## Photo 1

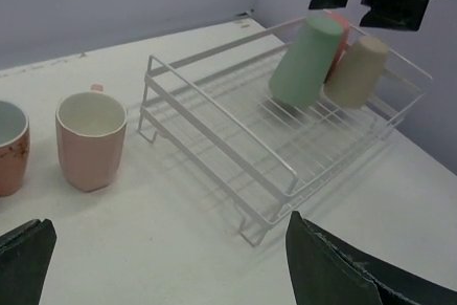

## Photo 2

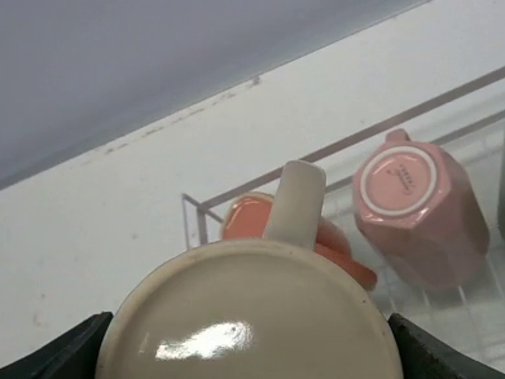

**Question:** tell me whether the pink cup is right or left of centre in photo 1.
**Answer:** Left.

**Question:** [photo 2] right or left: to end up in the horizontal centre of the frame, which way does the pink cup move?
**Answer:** Left.

